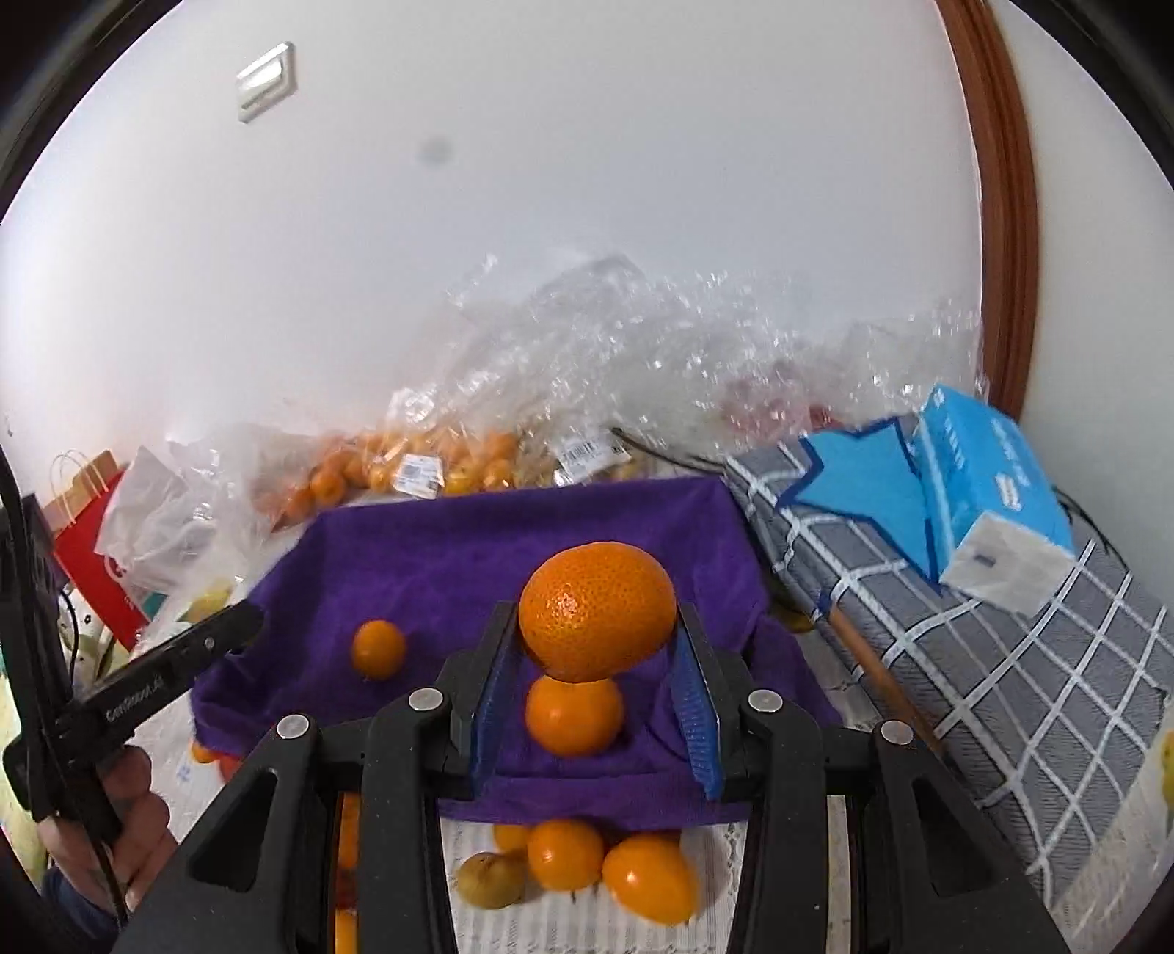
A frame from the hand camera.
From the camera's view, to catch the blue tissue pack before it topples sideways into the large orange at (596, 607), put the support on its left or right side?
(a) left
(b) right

(a)

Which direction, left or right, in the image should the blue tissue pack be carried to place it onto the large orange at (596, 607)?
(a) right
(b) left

(b)

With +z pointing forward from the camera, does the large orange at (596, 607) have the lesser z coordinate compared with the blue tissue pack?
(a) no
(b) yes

(b)

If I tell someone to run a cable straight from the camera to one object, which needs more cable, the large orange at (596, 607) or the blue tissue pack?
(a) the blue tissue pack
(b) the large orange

(a)

